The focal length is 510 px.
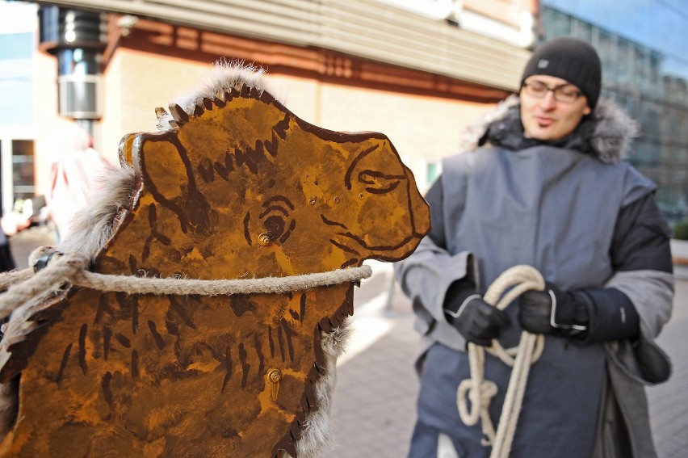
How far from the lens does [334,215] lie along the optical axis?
31.4 inches

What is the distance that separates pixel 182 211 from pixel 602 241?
4.67 feet

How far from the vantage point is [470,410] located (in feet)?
5.48

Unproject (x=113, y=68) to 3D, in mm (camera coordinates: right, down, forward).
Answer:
(-2869, -1999, 6348)

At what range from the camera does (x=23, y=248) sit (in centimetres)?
764

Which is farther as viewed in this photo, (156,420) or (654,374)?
(654,374)

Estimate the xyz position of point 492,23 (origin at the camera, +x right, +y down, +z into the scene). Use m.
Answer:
(3.03, -4.17, 10.37)

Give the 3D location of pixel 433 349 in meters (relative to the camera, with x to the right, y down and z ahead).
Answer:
(0.31, 0.42, 1.77)

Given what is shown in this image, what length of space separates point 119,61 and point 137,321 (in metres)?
6.26

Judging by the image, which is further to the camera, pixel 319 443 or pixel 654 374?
pixel 654 374

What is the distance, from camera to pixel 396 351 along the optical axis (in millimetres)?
4758

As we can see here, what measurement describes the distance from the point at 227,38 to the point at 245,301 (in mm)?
6902

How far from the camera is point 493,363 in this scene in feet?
5.36

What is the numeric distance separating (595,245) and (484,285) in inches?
14.5

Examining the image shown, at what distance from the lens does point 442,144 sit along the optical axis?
32.7ft

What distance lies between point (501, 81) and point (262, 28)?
5.50 metres

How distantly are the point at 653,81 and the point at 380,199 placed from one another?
784 inches

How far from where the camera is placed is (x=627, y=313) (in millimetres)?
1553

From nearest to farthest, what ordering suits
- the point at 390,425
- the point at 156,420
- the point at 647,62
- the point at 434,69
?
the point at 156,420
the point at 390,425
the point at 434,69
the point at 647,62

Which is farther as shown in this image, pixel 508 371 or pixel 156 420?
pixel 508 371

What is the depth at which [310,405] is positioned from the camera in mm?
803

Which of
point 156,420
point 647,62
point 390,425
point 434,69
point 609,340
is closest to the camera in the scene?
point 156,420

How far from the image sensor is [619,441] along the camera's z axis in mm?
1675
